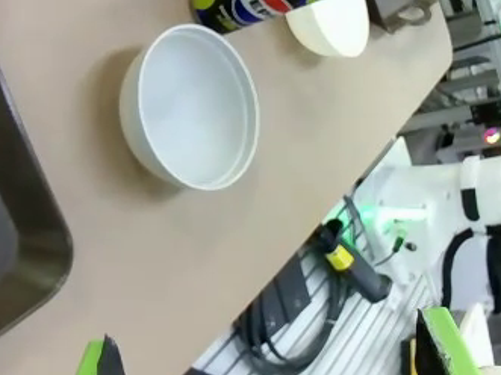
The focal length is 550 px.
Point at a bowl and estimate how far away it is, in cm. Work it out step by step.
Pixel: (189, 103)
Edge pixels: (189, 24), (189, 186)
Span in pixels = 186 − 24 = 162 px
Physical span ≈ 12.0 cm
Depth = focal length × physical span / span in pixels = 550 × 12.0 / 162 = 40.7 cm
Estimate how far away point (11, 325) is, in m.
0.268
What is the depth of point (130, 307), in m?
0.375
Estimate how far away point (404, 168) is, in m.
0.979
